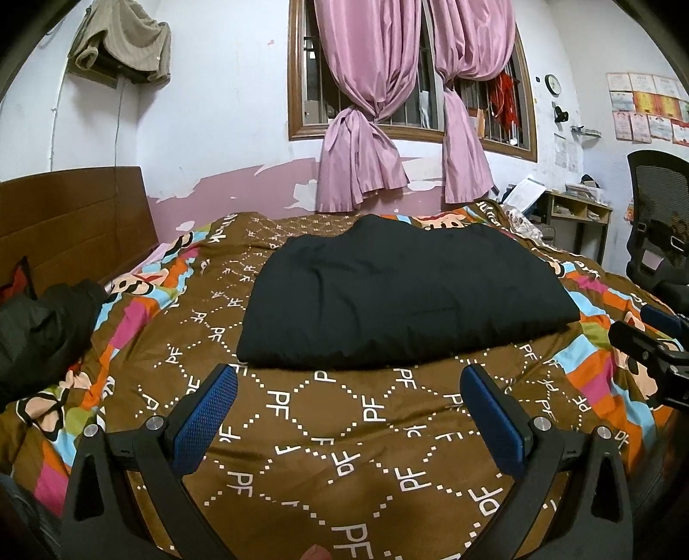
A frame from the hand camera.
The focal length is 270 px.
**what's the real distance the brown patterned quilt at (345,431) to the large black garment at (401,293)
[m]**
0.170 m.

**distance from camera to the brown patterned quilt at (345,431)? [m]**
0.254 m.

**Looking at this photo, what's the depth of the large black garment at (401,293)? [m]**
0.311 m.

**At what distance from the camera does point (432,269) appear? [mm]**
338 mm.

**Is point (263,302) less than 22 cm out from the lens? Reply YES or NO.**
NO.

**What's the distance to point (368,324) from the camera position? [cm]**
29.4 cm.

